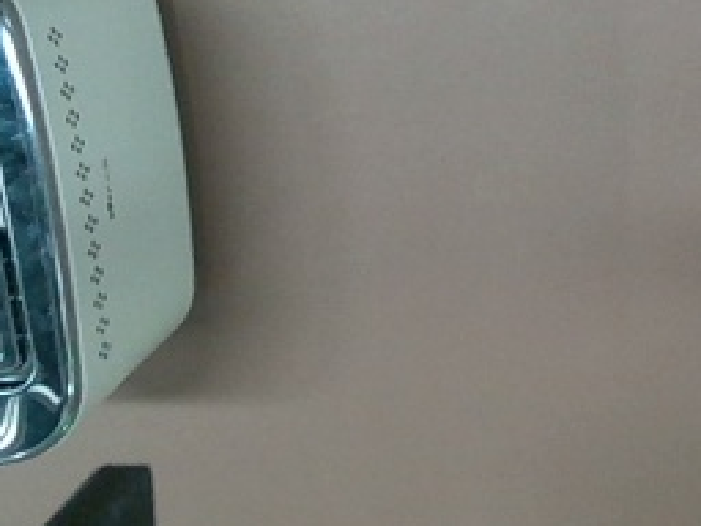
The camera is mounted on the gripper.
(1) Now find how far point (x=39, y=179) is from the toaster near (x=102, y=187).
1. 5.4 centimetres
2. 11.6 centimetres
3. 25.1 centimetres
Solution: 1
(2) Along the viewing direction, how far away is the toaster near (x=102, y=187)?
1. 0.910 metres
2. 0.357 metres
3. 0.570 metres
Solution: 3
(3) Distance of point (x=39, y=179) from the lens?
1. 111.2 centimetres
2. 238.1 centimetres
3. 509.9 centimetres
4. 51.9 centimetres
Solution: 4
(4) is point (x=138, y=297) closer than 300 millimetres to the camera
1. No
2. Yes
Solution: 1
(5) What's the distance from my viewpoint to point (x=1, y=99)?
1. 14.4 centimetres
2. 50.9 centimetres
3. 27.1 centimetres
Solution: 2
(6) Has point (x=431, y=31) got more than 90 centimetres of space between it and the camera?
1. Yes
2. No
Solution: 2
